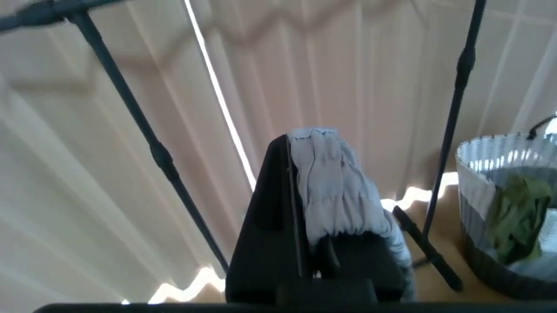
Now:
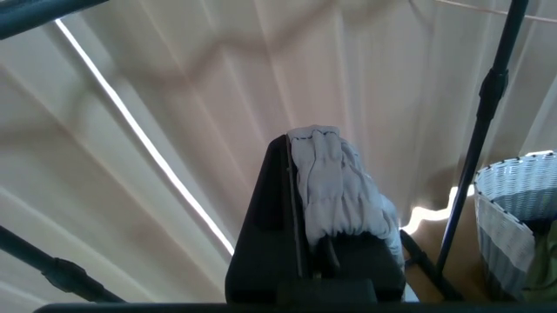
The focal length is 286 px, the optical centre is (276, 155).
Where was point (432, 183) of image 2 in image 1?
[426, 163]
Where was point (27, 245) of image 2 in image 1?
[148, 126]
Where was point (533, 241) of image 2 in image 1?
[496, 191]
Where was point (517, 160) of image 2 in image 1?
[492, 137]
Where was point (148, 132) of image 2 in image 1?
[219, 74]
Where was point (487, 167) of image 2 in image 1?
[469, 142]
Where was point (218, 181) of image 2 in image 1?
[256, 127]
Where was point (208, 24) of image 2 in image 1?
[272, 1]
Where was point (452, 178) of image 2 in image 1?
hidden
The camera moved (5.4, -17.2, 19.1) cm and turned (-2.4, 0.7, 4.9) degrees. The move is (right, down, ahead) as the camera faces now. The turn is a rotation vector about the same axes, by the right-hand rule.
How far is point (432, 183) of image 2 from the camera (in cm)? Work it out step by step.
Same point in image 1: (426, 163)
Lens distortion: small
Corrected for the turn = (426, 163) rotated by (2.4, -0.7, -4.9) degrees = (421, 138)
Shift in y = 138 − 183 = -45 px
Pixels from centre = 138 − 155 = -17 px
Depth = (focal length × move down − pixels from centre × move ahead) ÷ shift = (286 × (-17.2) − (-17) × 19.1) ÷ (-45) = (-4919.2 − (-324.7)) ÷ (-45) = -4594.5 ÷ (-45) = 102.1 cm
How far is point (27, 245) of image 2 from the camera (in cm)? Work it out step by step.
Same point in image 1: (148, 126)
Lens distortion: small
Corrected for the turn = (148, 126) rotated by (2.4, -0.7, -4.9) degrees = (141, 125)
Shift in y = 125 − 245 = -120 px
Pixels from centre = 125 − 155 = -30 px
Depth = (focal length × move down − pixels from centre × move ahead) ÷ shift = (286 × (-17.2) − (-30) × 19.1) ÷ (-120) = (-4919.2 − (-573)) ÷ (-120) = -4346.2 ÷ (-120) = 36.2 cm
